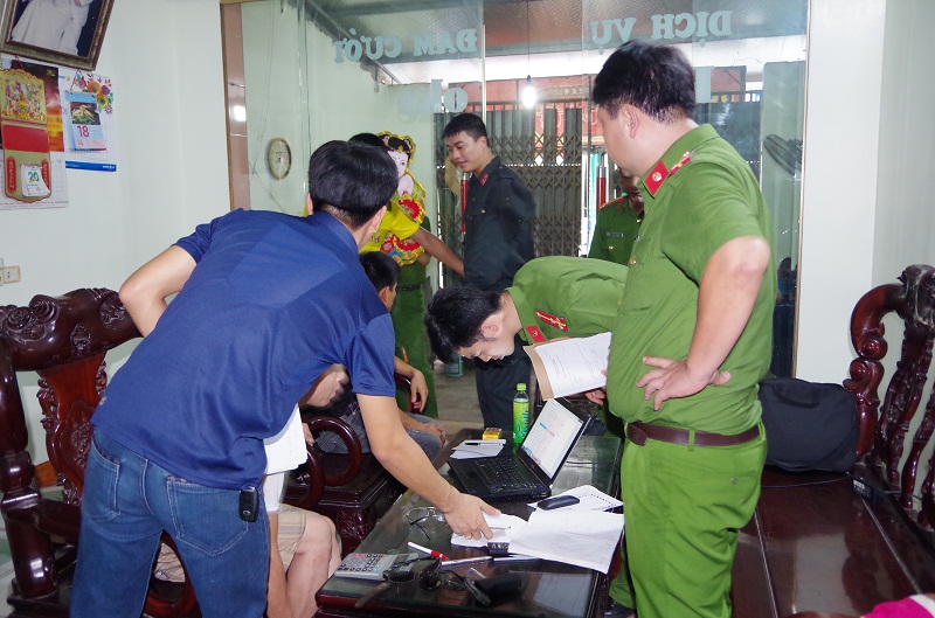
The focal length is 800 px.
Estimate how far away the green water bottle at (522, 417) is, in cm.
281.8
